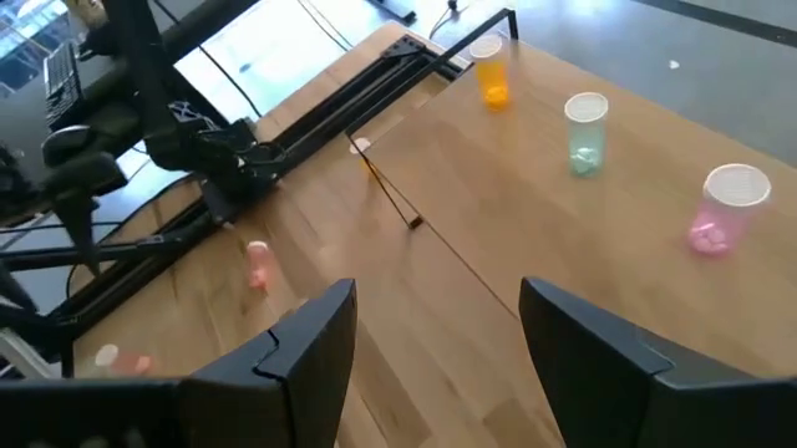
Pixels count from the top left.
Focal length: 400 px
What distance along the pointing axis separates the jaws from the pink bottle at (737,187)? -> 0.101 metres
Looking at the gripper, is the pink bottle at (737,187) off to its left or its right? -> right
